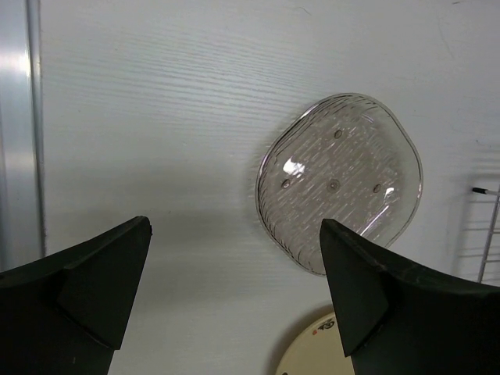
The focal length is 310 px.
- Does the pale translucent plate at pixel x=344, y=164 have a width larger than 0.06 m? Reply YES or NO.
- YES.
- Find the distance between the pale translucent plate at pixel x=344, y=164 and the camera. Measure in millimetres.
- ~271 mm.
